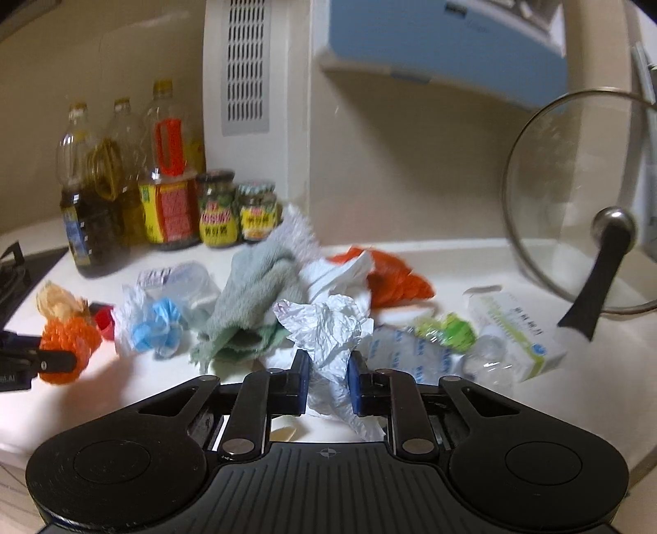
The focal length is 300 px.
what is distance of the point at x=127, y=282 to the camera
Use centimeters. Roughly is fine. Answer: 40 centimeters
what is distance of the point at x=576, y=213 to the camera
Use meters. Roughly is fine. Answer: 0.39 meters
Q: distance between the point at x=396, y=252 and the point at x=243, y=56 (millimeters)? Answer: 410 millimeters
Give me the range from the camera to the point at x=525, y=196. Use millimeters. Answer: 375 millimeters
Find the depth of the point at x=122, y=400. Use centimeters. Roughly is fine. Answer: 22 centimeters
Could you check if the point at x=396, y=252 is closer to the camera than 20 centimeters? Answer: No
